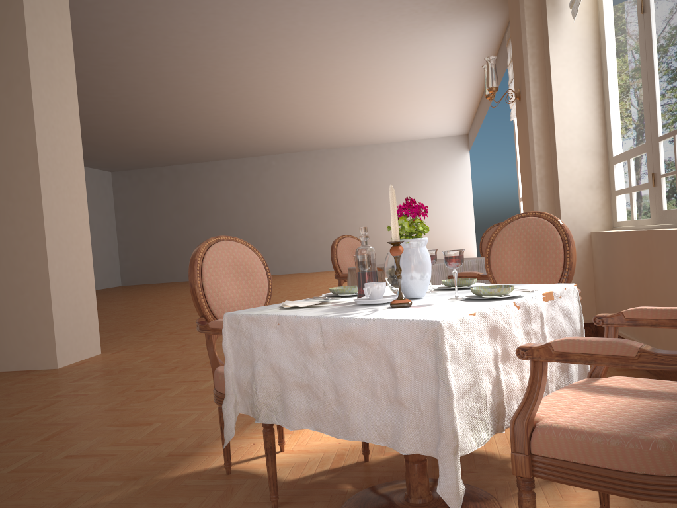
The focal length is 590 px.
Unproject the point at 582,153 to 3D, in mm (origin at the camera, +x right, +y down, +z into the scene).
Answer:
(1772, -785, 4264)

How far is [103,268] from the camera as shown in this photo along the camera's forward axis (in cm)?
1956

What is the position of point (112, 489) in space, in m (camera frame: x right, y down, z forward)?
(-0.86, 0.86, 2.22)

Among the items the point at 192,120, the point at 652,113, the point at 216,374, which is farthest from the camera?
the point at 192,120

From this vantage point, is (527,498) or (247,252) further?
(247,252)

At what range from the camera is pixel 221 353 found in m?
5.05

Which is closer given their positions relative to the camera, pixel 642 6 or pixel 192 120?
pixel 642 6

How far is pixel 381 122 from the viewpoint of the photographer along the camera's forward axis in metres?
15.6

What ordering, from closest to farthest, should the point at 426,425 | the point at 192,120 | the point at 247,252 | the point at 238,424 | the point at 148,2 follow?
the point at 426,425 → the point at 247,252 → the point at 238,424 → the point at 148,2 → the point at 192,120

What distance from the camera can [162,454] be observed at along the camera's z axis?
2568 millimetres

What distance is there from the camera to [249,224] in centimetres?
1978

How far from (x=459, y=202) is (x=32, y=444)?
16915mm

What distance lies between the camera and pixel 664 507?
1.74 metres

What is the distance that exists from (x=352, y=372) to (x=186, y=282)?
18.5 meters

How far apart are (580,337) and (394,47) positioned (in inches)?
361

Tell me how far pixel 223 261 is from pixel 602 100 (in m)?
3.23

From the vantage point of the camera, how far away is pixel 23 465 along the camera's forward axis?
2.57m

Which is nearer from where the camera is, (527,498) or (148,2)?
(527,498)

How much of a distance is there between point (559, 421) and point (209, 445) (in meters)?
1.79

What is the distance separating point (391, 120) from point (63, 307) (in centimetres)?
1183

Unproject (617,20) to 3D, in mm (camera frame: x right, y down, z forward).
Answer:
(1830, -1573, 3840)

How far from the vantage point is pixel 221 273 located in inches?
91.9

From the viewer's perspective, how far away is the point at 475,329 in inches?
53.1
